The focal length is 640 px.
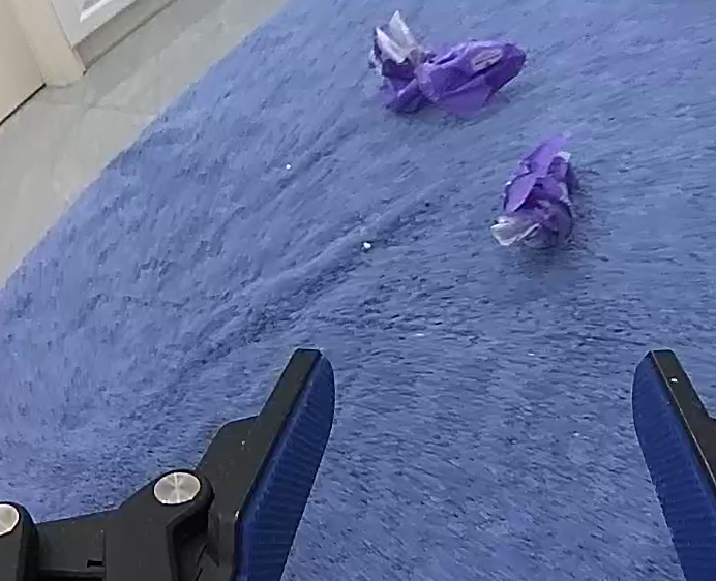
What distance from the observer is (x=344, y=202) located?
356mm

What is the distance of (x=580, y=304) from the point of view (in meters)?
0.268

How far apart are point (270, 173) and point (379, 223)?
9.6 centimetres

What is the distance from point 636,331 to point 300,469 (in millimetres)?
196

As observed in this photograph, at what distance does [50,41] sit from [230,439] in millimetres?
2128

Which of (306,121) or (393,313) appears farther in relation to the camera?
(306,121)

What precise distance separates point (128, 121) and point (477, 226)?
1504mm

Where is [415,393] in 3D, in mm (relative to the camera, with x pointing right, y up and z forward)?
(23, -43, 266)

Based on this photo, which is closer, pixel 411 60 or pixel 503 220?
pixel 503 220

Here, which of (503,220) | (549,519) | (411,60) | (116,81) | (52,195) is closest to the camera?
(549,519)

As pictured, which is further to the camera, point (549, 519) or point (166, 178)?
point (166, 178)

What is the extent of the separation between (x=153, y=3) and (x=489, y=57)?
2051mm

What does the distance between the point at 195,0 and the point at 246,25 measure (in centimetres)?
43.5

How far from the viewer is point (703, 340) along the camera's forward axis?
0.774 ft

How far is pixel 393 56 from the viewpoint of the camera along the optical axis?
14.46 inches

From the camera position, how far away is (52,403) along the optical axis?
0.321 m

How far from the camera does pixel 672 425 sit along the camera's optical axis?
0.092 m

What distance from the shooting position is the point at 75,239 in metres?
0.414

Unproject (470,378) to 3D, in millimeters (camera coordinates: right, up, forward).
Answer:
(46, -37, 262)

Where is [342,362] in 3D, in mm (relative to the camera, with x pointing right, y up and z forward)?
(-7, -32, 287)

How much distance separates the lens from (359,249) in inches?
12.95

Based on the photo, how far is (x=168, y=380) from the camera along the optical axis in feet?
1.013

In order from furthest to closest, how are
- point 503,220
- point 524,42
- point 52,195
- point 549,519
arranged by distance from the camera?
point 52,195 → point 524,42 → point 503,220 → point 549,519
